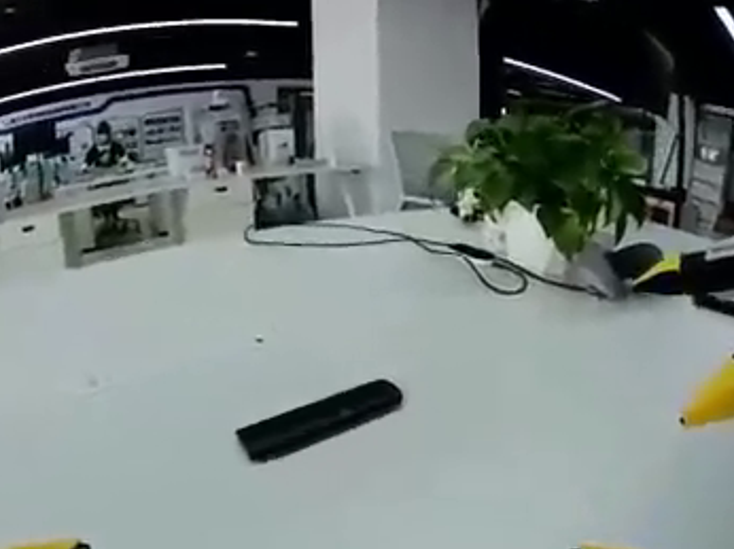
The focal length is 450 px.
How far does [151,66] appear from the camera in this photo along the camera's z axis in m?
4.38

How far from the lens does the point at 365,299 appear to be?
639 mm

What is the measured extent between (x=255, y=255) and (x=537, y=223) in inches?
20.91

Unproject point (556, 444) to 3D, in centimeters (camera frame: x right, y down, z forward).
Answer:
(16.3, 13.8, 33.6)

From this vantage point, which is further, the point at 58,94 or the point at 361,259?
the point at 58,94

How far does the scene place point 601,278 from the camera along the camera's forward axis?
66.3 centimetres

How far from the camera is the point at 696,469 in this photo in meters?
0.28

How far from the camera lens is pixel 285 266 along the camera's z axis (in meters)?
0.79

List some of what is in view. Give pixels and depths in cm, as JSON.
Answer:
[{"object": "remote", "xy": [321, 418], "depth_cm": 36.1}]

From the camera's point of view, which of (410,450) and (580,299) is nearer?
(410,450)

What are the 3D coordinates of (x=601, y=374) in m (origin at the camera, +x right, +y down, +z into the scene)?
(0.263, 0.103, 0.443)

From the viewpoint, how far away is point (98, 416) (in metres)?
0.36

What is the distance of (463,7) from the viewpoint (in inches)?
117.35

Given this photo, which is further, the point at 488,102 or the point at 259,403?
the point at 488,102

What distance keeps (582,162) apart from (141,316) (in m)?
0.71

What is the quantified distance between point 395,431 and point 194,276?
0.52 meters

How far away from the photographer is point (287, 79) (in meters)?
5.09

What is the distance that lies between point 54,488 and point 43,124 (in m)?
5.38
